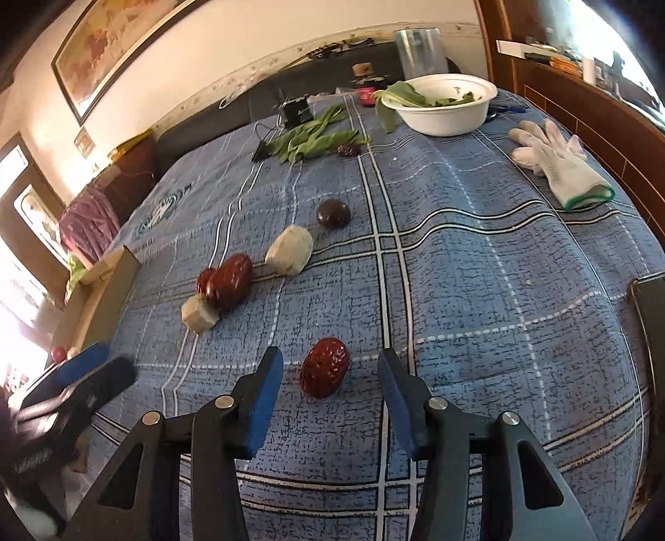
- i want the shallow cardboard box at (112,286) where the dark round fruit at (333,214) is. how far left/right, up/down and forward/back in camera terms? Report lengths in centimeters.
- 27.6 cm right, 5.5 cm up, 4.2 cm back
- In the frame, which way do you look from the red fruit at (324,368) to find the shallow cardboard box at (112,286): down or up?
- Up
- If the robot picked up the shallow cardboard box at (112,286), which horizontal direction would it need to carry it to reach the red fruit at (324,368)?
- Right
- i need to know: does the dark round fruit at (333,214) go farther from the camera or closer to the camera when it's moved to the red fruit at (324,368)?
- Closer
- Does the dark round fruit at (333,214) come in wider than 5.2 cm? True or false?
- False
